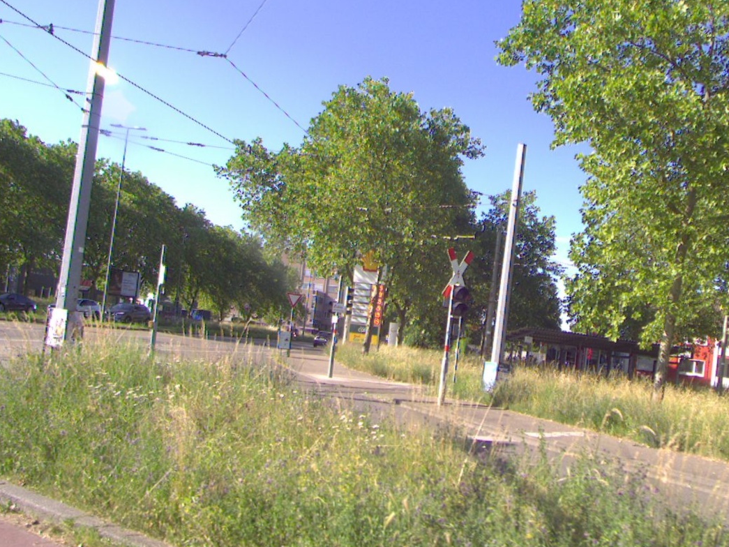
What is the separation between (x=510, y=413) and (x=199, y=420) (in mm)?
11528

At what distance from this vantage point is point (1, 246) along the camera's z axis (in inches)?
2399

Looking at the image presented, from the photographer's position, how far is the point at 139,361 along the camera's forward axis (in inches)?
383

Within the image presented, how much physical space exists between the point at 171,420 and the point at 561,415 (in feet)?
36.1

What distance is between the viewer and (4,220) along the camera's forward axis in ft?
208

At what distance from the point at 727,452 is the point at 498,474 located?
566 cm

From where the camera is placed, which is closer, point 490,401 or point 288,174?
point 490,401

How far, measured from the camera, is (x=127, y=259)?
8132cm

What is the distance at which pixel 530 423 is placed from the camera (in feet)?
49.6

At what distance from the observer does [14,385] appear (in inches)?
266

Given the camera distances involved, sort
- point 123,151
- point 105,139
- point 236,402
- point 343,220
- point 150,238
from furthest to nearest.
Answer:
1. point 150,238
2. point 123,151
3. point 343,220
4. point 105,139
5. point 236,402

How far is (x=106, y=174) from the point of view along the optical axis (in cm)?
8304

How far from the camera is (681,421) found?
44.0ft

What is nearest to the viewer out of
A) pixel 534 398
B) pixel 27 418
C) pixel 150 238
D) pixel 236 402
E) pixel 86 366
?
pixel 27 418

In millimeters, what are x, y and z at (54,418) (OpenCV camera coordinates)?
(-2785, 1278, 6420)

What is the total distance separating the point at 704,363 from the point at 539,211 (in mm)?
20946

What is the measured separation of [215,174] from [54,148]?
132ft

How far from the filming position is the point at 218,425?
6.78 meters

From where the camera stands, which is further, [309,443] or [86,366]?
[86,366]

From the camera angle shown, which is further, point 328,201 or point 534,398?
point 328,201

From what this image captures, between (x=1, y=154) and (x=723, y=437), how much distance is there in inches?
2479

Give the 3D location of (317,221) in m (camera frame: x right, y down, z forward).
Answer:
(-2.14, -2.33, 33.65)

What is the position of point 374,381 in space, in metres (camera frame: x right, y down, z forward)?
(0.45, 4.09, 26.82)
